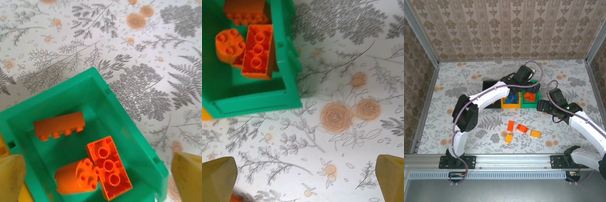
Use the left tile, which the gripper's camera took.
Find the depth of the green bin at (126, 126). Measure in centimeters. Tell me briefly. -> 17.8 centimeters.
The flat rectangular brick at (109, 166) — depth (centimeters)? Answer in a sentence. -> The camera is 19.3 centimeters from the flat rectangular brick at (109, 166).
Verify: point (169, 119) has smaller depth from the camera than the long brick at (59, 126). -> no
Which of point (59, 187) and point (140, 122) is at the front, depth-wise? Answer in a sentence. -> I'd say point (59, 187).
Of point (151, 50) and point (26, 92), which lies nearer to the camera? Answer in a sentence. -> Point (26, 92) is nearer the lens.
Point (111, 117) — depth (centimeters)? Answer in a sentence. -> Its depth is about 20.2 centimeters.
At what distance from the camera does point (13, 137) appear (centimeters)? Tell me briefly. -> 15.2 centimeters.
